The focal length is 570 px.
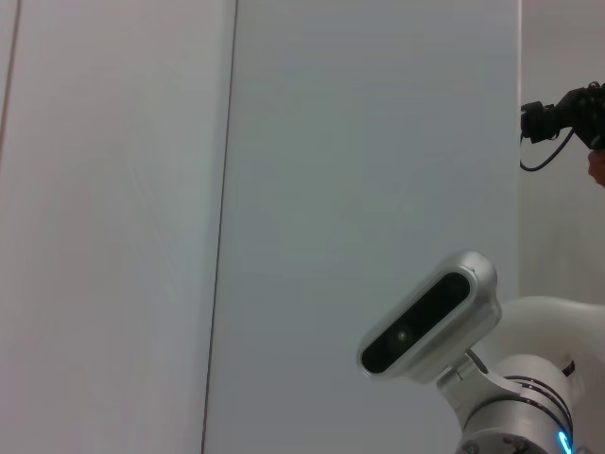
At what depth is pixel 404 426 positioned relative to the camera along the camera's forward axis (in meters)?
0.70

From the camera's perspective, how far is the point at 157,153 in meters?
0.65

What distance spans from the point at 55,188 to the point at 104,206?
0.07 metres

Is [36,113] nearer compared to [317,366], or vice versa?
[36,113]

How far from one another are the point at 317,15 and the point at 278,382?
0.51 meters

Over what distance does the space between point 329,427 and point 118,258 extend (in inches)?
13.37

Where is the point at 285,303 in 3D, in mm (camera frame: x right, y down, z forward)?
(-15, 98, 767)

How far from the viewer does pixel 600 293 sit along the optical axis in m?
1.41

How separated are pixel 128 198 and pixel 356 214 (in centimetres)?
30.0

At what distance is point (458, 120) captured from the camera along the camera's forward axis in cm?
73.5

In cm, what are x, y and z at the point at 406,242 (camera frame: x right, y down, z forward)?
(14.1, 1.6, 73.1)

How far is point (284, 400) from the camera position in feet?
2.44

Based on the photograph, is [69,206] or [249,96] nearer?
[69,206]

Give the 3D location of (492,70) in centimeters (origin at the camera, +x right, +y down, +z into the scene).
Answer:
(24.7, -20.0, 73.1)

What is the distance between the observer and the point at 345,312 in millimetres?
740

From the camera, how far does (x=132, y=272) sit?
1.979 feet

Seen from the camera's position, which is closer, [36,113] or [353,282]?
[36,113]

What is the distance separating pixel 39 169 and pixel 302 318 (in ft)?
1.29

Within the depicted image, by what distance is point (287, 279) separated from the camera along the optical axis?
2.528ft

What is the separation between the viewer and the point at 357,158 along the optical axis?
2.514 feet

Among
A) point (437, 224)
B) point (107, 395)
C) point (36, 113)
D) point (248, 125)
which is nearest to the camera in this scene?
point (36, 113)

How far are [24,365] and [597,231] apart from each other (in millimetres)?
1372

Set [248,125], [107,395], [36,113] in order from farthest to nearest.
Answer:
[248,125]
[107,395]
[36,113]
